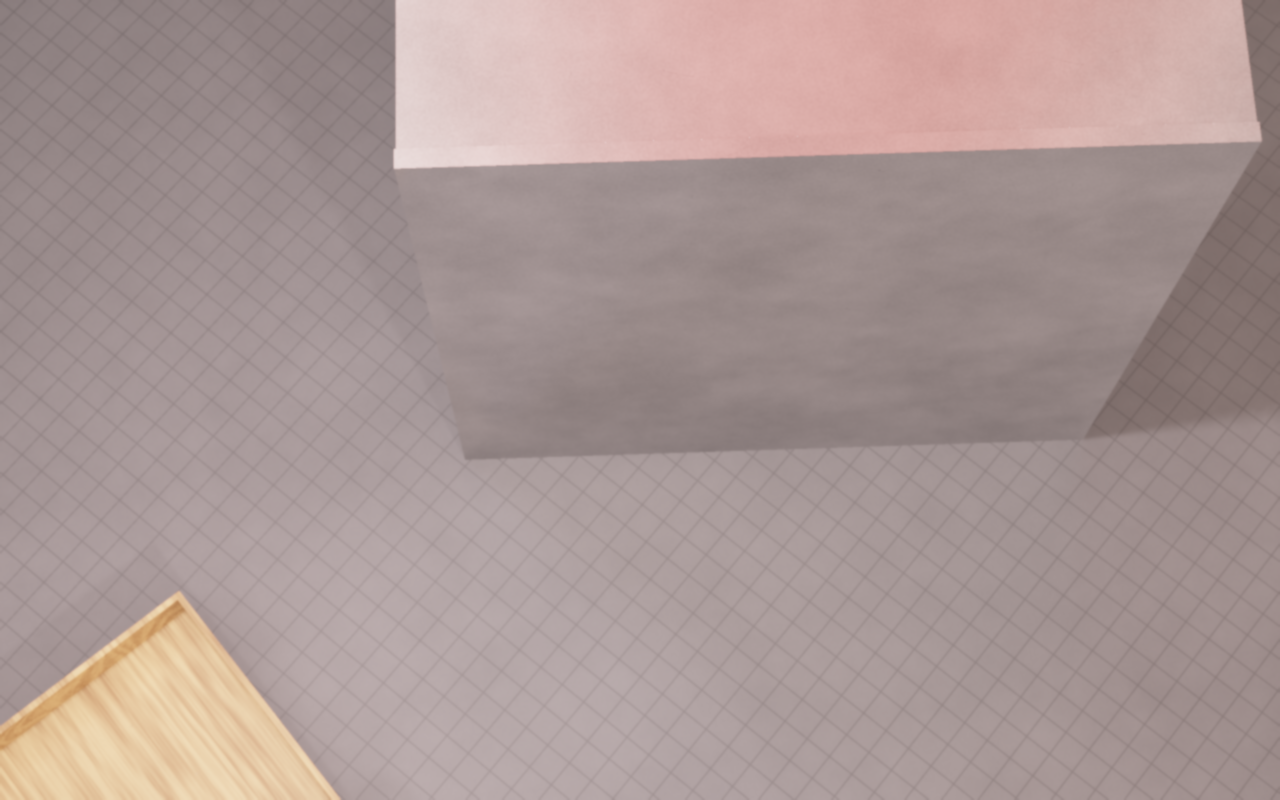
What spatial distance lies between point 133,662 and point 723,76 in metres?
0.382

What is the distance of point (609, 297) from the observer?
78.2 cm

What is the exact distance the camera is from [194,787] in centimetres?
90.6

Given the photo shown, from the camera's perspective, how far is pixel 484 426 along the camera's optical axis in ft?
2.986

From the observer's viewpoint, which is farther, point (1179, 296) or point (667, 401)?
point (1179, 296)

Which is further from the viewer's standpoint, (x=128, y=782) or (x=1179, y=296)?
(x=1179, y=296)

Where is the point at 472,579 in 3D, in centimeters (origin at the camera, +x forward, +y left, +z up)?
(93.5, 6.7, -7.2)

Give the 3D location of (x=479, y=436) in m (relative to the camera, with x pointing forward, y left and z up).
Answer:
(0.922, 0.064, -0.014)

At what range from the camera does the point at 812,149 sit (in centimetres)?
67.9

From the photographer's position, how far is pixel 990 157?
0.684 m

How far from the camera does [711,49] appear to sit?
690 mm

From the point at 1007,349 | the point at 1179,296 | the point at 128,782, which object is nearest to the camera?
the point at 1007,349

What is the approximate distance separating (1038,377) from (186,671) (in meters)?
0.352

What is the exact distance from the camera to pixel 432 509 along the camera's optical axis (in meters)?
0.945

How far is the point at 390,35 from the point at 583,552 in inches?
9.75

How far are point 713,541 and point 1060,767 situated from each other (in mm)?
163

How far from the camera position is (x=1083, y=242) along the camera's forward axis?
750mm

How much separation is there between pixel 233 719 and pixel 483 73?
1.107 feet

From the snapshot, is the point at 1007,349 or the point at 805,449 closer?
the point at 1007,349

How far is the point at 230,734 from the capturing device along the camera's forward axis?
35.92 inches

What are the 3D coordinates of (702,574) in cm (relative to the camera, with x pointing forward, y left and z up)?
(93.6, -2.5, -7.0)

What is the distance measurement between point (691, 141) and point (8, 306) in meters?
0.406

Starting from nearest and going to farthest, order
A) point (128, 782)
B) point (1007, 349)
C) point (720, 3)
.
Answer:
point (720, 3)
point (1007, 349)
point (128, 782)
